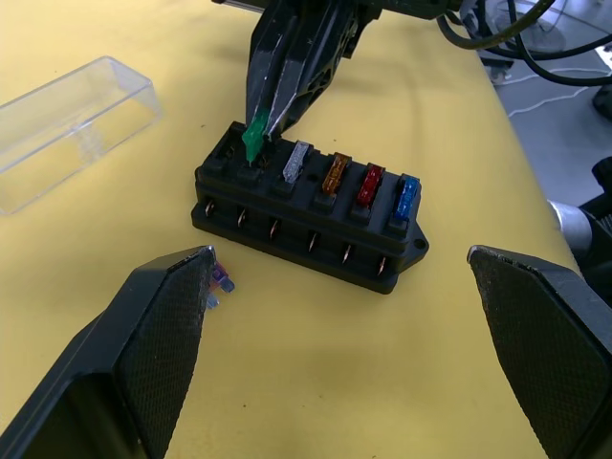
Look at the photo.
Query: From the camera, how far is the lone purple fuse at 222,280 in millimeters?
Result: 162 mm.
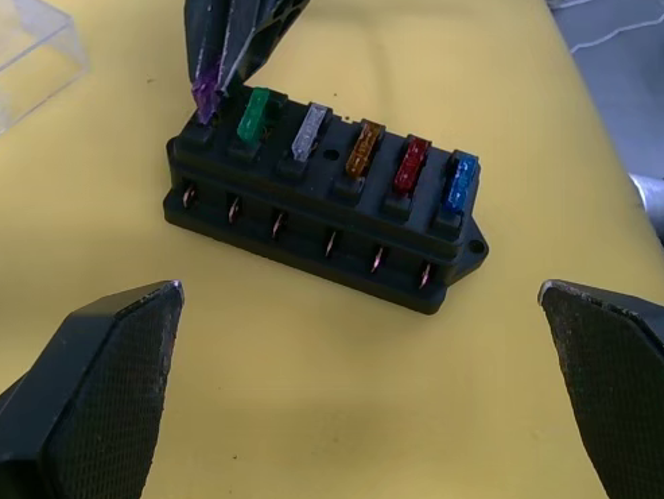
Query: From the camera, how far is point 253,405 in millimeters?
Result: 145 mm.
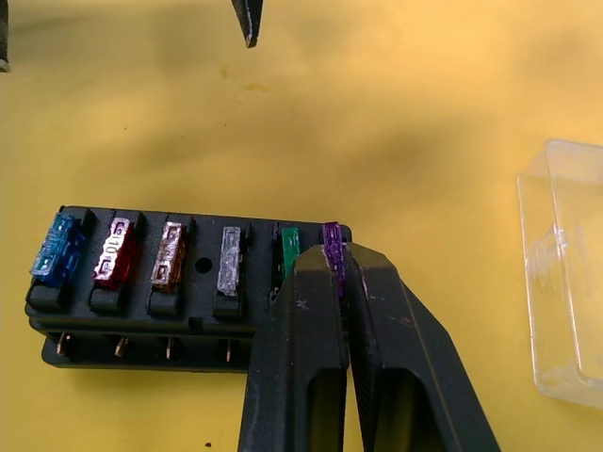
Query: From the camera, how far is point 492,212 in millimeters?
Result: 167 mm.
